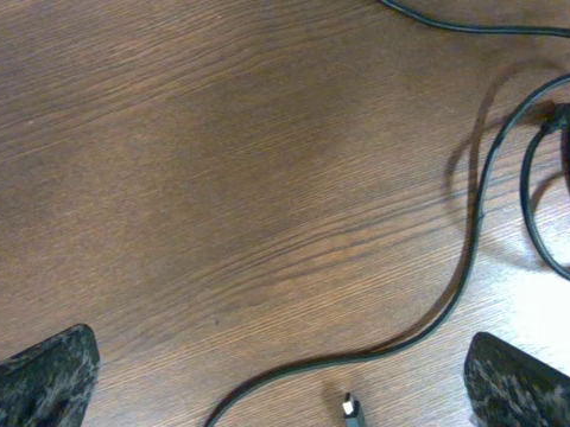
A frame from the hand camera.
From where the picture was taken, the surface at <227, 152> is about 29.5 cm away.
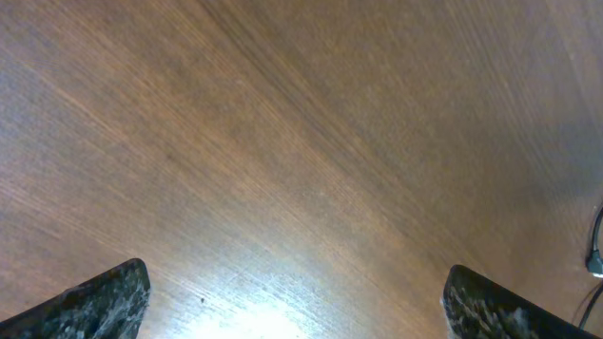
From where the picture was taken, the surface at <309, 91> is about 26.0 cm away.
